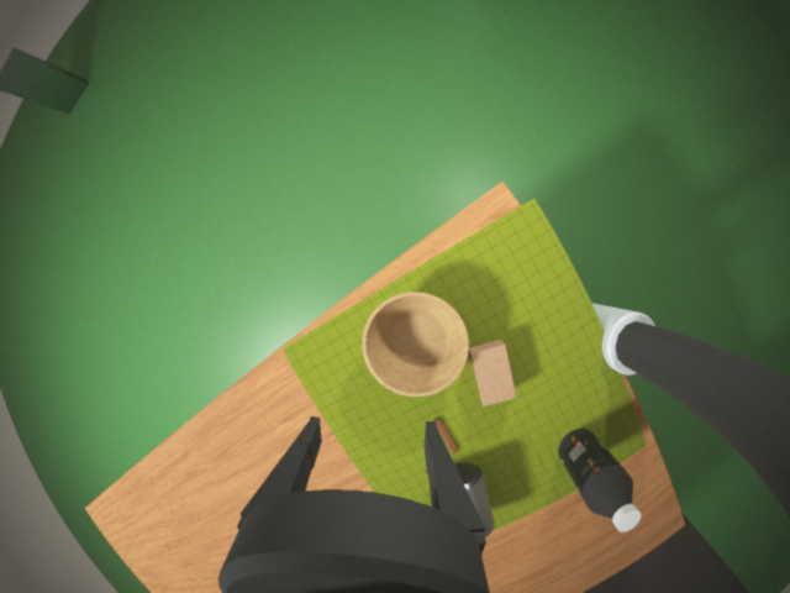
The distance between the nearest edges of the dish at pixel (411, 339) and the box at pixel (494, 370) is 1.3 cm.
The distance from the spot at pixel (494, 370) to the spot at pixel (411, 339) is 11.8 cm.
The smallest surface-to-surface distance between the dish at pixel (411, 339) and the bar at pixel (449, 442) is 6.9 cm.
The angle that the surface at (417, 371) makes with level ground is 64°.
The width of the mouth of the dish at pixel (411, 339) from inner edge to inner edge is 12.0 cm.
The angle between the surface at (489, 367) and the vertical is 90°.
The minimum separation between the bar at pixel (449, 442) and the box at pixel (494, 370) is 6.5 cm.
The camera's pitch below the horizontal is 81°.
